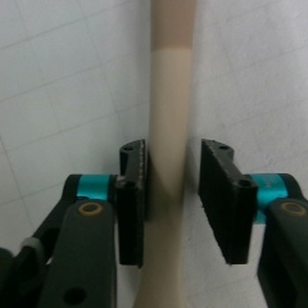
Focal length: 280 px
Point (27, 207) lies at a distance from the handle at (168, 128) of about 65 mm.
Measured from the camera, the farther of point (27, 207) and point (159, 200) is point (27, 207).
Judging by eye, the handle at (168, 128) is 89 mm from the camera.
In this image, the depth of point (149, 198) is roughly 89 mm.
Point (247, 39) sits 106 mm from the camera.
For point (180, 234) versus point (232, 176), the deeper object is point (180, 234).
From the lens, point (166, 90) is about 89 mm away.
